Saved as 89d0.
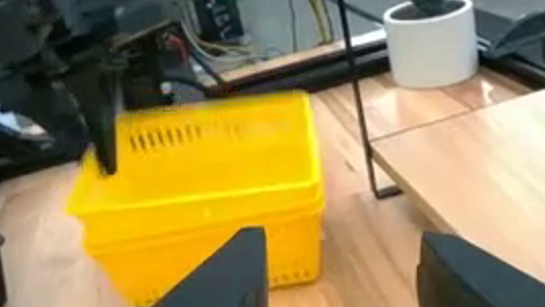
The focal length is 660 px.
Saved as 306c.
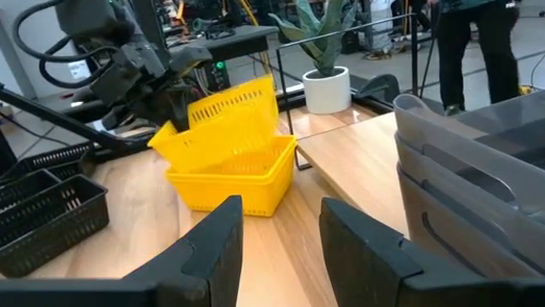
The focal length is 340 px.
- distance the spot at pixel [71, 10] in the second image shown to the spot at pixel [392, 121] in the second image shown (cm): 43.1
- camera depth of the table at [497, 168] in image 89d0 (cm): 40.0
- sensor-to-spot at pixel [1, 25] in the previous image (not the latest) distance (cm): 36.5
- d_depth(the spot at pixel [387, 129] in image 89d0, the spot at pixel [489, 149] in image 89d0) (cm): 19.3
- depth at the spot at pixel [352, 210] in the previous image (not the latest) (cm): 49.3
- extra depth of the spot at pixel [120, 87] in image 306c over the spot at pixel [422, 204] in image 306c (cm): 19.3
